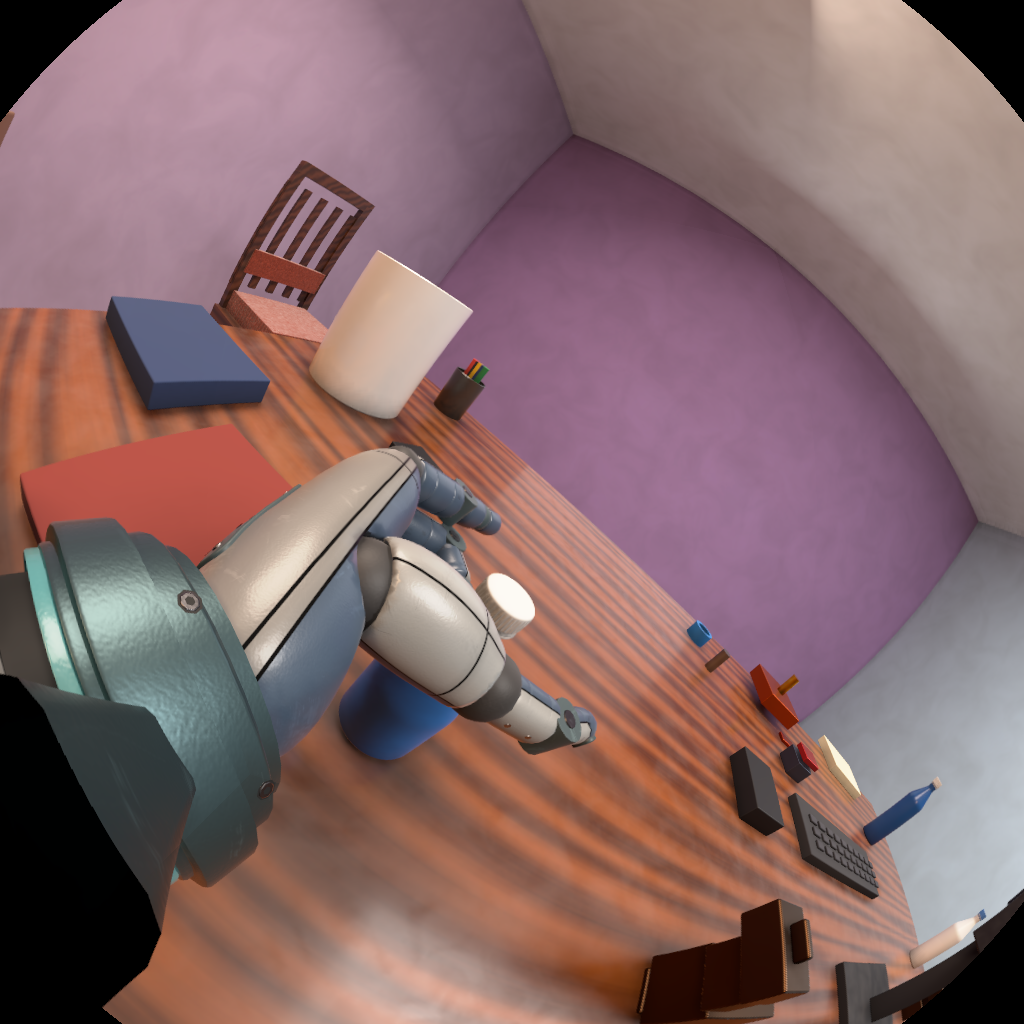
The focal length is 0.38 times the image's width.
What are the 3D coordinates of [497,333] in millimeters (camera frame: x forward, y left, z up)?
(3272, 132, 1623)

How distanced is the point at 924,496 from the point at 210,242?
588.7 cm

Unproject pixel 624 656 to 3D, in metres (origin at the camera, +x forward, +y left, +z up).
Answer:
(0.475, -0.149, -0.192)

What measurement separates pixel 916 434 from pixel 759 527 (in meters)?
1.989

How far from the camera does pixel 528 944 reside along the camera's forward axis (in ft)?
0.390

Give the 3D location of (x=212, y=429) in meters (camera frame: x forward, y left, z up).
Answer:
(0.251, 0.249, 0.069)

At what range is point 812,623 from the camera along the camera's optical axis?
279.1 centimetres

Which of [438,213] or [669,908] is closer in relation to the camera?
[669,908]

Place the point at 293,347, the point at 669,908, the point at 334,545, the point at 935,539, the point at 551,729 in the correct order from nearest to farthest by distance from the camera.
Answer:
the point at 334,545
the point at 551,729
the point at 669,908
the point at 293,347
the point at 935,539

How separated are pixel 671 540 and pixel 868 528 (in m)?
1.997

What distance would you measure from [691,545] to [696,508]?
32.4cm

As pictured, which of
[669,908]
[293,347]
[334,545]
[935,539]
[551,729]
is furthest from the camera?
[935,539]

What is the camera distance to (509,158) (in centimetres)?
246.5

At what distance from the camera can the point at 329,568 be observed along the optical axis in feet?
0.219

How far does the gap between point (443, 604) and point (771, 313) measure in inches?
145.11

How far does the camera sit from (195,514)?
189mm

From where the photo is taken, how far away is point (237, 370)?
323 mm

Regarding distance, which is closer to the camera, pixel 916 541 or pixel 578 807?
pixel 578 807

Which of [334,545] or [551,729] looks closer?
[334,545]

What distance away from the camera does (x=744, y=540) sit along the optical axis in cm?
291.8

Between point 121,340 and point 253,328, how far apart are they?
40.90 inches

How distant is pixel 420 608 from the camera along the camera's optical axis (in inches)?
3.14

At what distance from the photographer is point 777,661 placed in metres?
2.955
